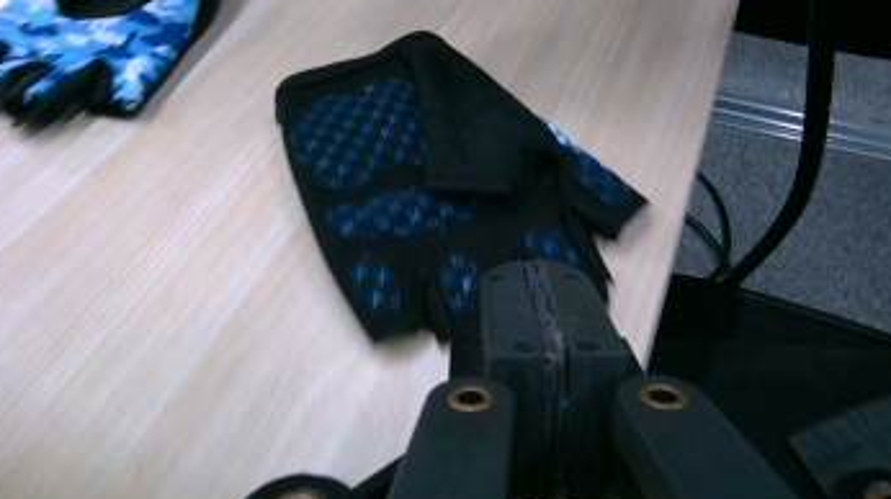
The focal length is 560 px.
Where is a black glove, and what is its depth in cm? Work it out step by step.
Location: (451, 189)
Edge pixels: (315, 229), (569, 144)
Span in pixels = sqrt((569 - 315)^2 + (229 - 144)^2) = 268 px
True span: about 8.1 cm
Depth = focal length * true span / span in pixels = 560 * 8.1 / 268 = 16.9 cm
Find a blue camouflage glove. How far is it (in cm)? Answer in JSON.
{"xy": [86, 39], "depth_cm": 21.7}
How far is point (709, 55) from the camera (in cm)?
22.0
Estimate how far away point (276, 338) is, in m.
0.152
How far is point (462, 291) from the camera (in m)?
0.152
